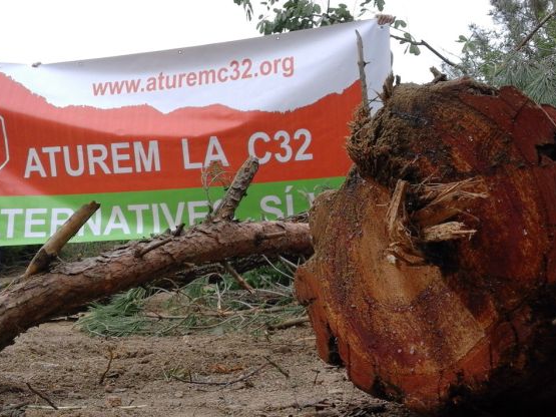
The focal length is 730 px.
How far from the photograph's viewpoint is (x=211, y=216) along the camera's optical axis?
10.4ft

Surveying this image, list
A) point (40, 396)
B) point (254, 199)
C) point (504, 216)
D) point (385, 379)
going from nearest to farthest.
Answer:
1. point (504, 216)
2. point (385, 379)
3. point (40, 396)
4. point (254, 199)

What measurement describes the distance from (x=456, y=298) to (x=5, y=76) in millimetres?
4902

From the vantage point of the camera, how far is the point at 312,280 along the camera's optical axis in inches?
77.8

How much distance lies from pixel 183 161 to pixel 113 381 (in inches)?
105

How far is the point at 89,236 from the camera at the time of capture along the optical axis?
5.23 meters

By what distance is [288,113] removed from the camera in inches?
202

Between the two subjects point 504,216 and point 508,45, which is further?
point 508,45

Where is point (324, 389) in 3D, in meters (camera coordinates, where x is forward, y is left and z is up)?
(2.41, -0.15, -0.60)

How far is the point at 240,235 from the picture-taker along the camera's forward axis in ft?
10.4

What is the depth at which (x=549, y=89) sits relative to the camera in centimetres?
381

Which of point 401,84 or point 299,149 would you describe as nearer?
point 401,84

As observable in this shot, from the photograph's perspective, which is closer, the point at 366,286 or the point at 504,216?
the point at 504,216

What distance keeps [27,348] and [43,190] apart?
7.27 ft

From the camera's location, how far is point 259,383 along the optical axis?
2608 mm

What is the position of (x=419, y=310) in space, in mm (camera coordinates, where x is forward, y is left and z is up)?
(1676, -321, -231)

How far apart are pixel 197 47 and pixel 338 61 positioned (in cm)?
108

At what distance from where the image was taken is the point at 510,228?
58.0 inches

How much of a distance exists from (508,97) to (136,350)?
7.36ft

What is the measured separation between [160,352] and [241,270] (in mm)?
1066

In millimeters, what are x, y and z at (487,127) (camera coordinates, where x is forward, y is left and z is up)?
(1559, -440, 170)

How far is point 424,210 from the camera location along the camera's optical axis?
149cm

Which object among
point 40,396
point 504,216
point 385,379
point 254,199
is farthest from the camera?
point 254,199
